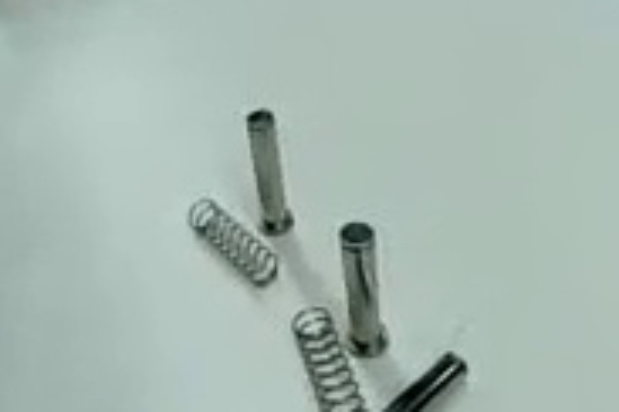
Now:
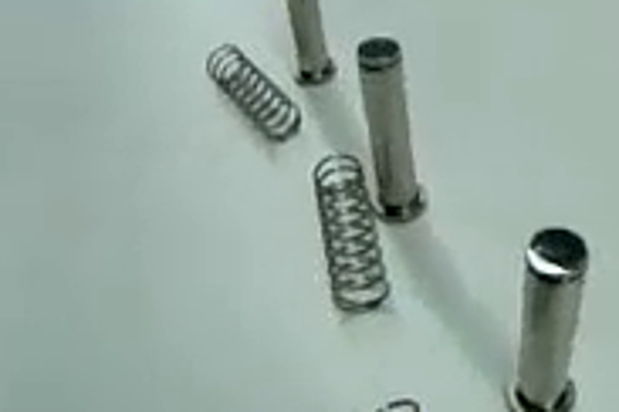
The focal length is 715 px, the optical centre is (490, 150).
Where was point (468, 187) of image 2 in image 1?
[421, 321]
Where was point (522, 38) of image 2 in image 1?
[448, 181]
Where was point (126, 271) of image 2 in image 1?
[149, 408]
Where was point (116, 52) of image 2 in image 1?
[89, 197]
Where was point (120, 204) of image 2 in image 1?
[128, 348]
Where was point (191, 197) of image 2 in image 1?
[191, 340]
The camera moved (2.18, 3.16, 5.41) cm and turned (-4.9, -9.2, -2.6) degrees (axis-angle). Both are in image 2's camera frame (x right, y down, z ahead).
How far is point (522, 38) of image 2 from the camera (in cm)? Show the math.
In image 1: (448, 181)
Lens distortion: small
With the camera's turn undone = (448, 181) rotated by (4.9, 9.2, 2.6) degrees = (563, 120)
Shift in y = 120 - 38 = 82 px
Pixels from centre = 120 - 150 = -30 px
Depth = (focal length * move down - pixels from centre * move ahead) / shift = (715 * 3.16 - (-30) * 5.41) / 82 = (2259.4 - (-162.3)) / 82 = 2421.7 / 82 = 29.5 cm
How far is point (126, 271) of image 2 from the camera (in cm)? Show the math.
In image 1: (149, 408)
Lens distortion: too large to triangulate
Depth ~ 19.5 cm
